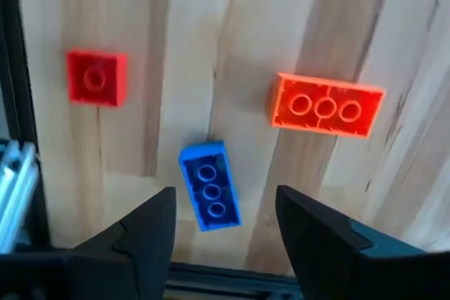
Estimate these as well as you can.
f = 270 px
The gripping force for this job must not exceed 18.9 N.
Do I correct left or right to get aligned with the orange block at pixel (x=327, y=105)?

right

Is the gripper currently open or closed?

Open

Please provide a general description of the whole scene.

A red, a blue and an orange toy brick lie apart from one another on a light wooden surface, with their hollow undersides visible. Two dark gripper fingers extend into view from the bottom of the image. Dark edging and a pale, shiny object appear along the left side.

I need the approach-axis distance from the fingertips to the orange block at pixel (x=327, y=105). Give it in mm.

73 millimeters

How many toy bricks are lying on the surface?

Three

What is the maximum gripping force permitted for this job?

18.9 N

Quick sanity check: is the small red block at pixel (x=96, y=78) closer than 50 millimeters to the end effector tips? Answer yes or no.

no

